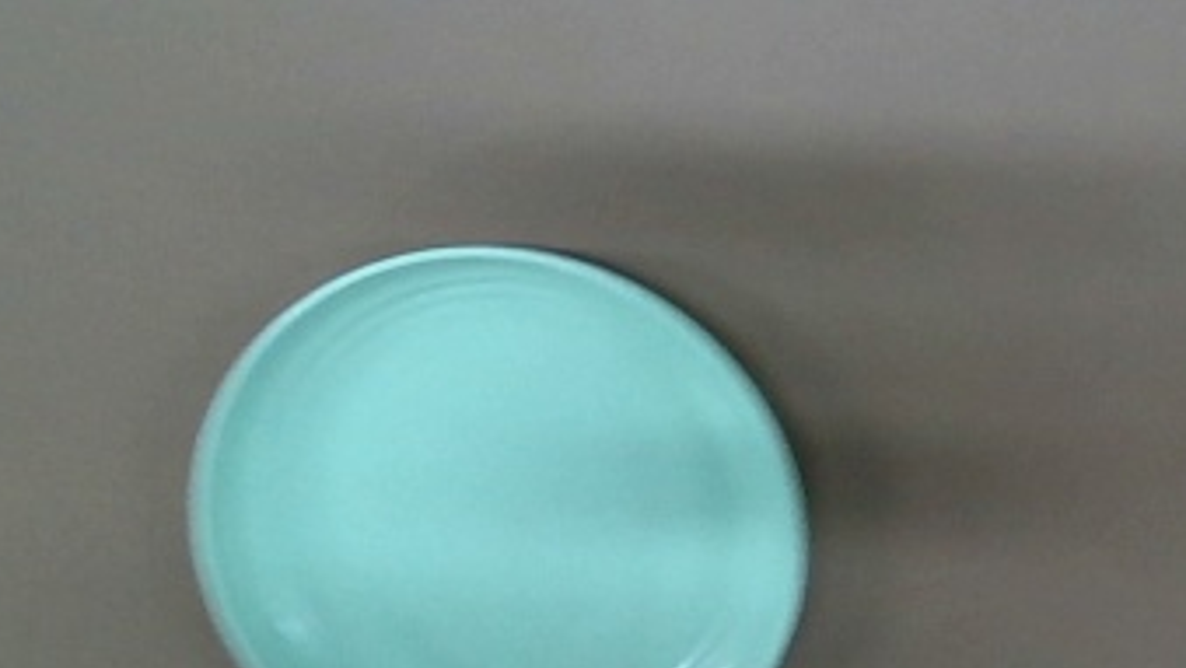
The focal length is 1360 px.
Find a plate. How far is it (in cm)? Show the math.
Position in the image: (498, 515)
Endpoints: (190, 529), (806, 529)
Apparent size = 806 - 190 = 616 px
Physical size ≈ 19.9 cm
Distance from the camera = focal length · physical size / apparent size = 1360 · 19.9 / 616 = 43.9 cm
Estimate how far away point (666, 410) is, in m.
0.44
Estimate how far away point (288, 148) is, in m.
0.43
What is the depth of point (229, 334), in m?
0.45
